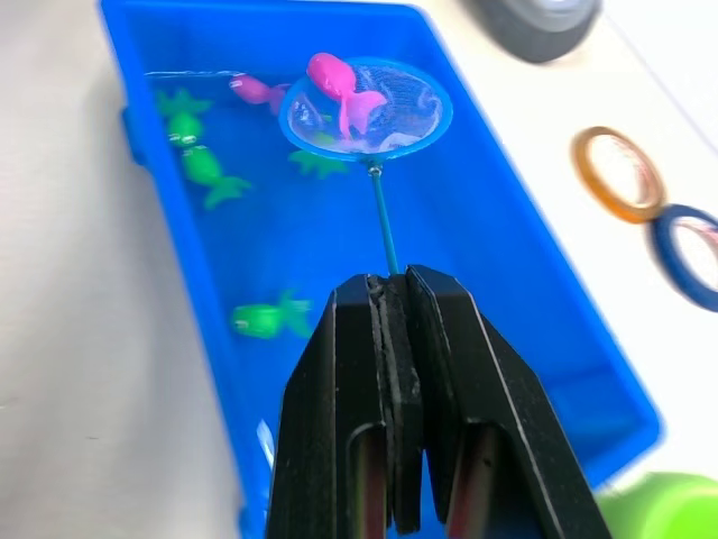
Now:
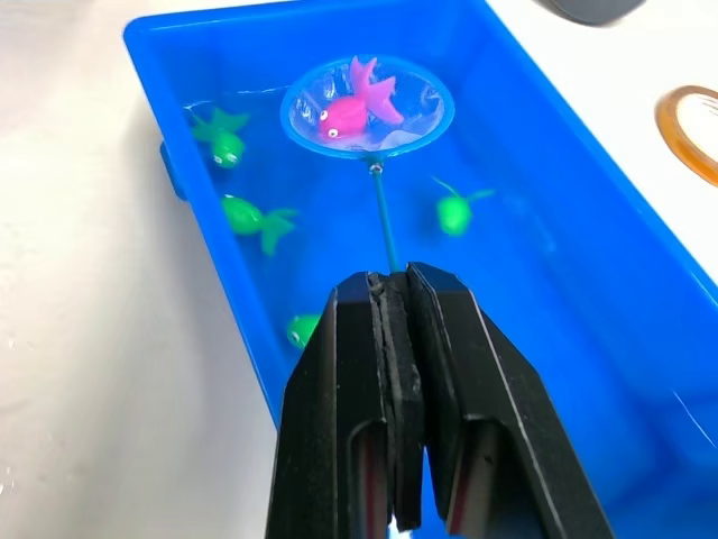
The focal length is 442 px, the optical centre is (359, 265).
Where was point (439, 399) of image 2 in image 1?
on the gripper
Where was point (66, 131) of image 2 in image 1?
[24, 84]
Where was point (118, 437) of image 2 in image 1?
[52, 374]
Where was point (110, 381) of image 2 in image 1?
[49, 323]
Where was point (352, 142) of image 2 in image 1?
moved
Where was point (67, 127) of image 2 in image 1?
[26, 80]
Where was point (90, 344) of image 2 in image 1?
[32, 287]
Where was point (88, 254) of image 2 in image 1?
[37, 204]
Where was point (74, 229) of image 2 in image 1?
[25, 179]
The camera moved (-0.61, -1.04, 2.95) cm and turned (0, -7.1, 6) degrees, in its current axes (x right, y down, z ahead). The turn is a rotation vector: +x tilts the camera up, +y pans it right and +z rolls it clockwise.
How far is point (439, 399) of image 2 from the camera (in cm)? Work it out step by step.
In image 1: it moves with the camera, so can't triangulate
Depth ≈ 6.1 cm
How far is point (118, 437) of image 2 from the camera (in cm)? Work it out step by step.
In image 1: (52, 374)
Lens distortion: small
Without the rotation = (52, 374) rotated by (0, 7.1, -6) degrees = (139, 393)
Shift in y = 393 - 437 = -44 px
Pixels from centre = 393 - 265 = 128 px
Depth = (focal length * move down - pixels from centre * move ahead) / shift = (442 * (-1.04) - 128 * 2.95) / (-44) = (-459.68 - 377.6) / (-44) = -837.28 / (-44) = 19.0 cm
